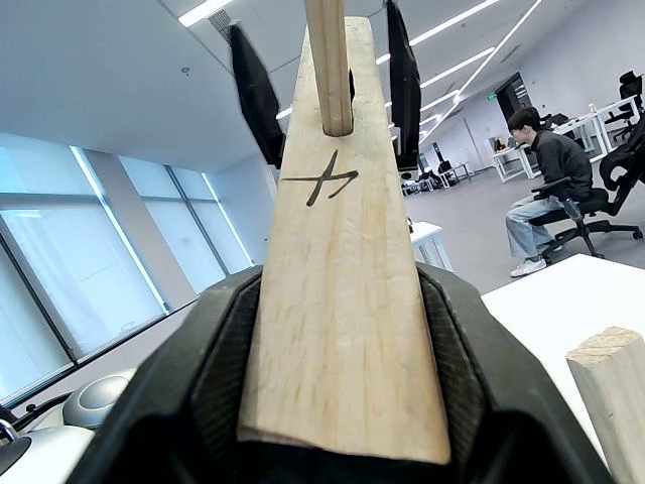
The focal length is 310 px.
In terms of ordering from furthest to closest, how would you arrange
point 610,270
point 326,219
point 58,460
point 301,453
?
point 610,270 → point 58,460 → point 326,219 → point 301,453

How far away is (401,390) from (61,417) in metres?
0.350

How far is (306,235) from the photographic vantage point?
8.8 cm

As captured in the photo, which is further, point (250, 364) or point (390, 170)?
point (390, 170)

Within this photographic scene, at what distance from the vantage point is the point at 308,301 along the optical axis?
0.076m

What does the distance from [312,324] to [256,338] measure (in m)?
0.014

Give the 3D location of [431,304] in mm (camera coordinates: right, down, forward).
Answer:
(23, 11, 73)

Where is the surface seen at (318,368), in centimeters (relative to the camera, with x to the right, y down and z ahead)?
(-0.4, 2.5, 6.7)

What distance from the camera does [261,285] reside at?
3.14 inches

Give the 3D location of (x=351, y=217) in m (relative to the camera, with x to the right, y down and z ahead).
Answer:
(0.005, -0.011, 0.090)

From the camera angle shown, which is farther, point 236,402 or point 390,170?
point 390,170

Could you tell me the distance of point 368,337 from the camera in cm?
7.0

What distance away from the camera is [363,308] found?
0.074 meters

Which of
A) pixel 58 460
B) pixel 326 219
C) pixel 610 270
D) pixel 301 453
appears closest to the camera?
pixel 301 453

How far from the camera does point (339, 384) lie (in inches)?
2.56

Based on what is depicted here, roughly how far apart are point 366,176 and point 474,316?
55 mm

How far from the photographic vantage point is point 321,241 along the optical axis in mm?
86

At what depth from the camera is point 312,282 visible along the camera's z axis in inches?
3.12

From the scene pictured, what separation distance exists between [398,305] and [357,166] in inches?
1.96

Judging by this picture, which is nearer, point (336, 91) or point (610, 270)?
point (336, 91)

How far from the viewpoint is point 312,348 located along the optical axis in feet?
0.229

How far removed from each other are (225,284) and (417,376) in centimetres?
4.8

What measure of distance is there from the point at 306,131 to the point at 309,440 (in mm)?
96
